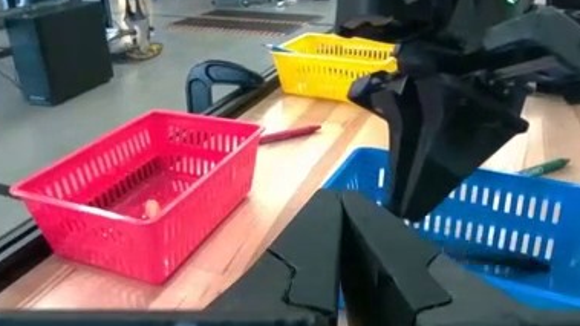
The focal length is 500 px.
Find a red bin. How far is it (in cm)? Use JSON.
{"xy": [129, 202], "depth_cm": 39.6}
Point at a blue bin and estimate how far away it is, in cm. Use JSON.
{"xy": [508, 213], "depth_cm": 31.7}
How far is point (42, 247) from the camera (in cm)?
33.7
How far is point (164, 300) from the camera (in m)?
0.299
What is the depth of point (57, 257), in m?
0.337
